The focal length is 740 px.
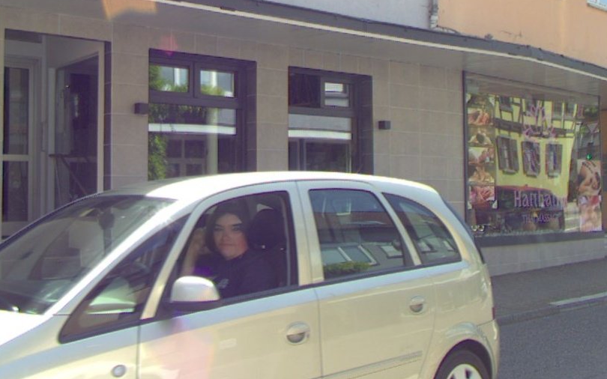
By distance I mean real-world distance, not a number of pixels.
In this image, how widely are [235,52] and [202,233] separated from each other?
5.13 m

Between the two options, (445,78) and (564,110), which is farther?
(564,110)

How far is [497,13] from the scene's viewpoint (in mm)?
11934

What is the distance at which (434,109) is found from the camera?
10621mm

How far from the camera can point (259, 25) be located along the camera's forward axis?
27.6ft

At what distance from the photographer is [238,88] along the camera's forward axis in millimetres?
8503

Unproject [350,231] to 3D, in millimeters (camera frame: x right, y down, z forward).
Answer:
(238, 212, 4103)

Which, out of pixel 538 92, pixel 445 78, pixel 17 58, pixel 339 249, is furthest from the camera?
pixel 538 92

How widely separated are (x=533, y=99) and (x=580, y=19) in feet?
7.59

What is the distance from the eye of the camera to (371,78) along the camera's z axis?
975 cm

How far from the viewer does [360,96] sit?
9.75 m

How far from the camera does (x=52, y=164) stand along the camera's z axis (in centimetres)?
846

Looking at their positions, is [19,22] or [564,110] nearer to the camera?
[19,22]

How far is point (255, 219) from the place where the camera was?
12.7 ft

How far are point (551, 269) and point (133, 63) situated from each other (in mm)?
7495

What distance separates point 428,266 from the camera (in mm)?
4452

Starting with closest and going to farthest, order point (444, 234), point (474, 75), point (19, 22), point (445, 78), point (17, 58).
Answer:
point (444, 234), point (19, 22), point (17, 58), point (445, 78), point (474, 75)

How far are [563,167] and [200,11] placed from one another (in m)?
8.68

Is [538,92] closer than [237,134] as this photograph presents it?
No

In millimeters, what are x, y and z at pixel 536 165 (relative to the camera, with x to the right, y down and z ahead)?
(4031, -427, 13941)

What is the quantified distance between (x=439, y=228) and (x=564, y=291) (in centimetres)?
628

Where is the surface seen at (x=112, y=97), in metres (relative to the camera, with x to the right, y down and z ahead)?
(-1.93, -0.89, 7.23)

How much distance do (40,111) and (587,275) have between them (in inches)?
317
